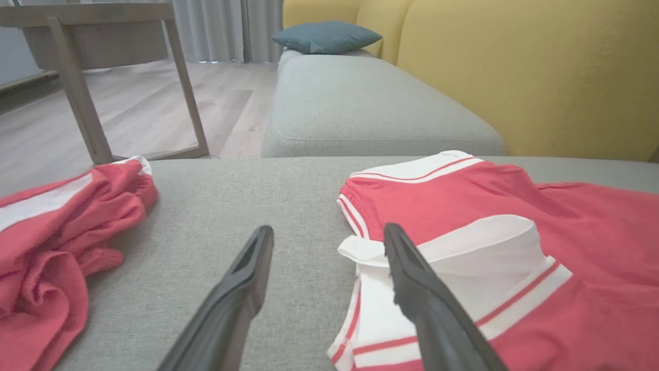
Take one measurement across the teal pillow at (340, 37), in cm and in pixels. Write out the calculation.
Real size ≈ 64.7 cm
Opposite edges: (272, 37), (382, 37)
Size in the image = 382 − 272 = 110 px
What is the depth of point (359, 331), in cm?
17.0
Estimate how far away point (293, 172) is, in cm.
37.5
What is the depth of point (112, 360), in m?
0.169
